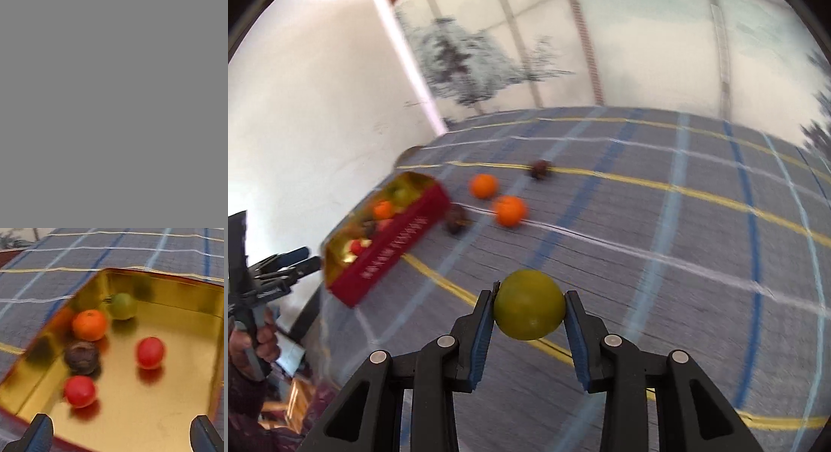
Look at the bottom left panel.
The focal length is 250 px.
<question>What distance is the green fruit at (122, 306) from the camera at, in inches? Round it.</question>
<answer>Estimated at 12in.</answer>
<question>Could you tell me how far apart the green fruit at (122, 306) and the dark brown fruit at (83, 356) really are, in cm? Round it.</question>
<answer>approx 9cm</answer>
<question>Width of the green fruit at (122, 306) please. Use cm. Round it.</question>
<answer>Approximately 4cm.</answer>
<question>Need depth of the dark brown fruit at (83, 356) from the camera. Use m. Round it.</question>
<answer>That's 0.25m.</answer>
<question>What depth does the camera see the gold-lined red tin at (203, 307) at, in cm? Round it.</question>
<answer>Somewhere near 31cm.</answer>
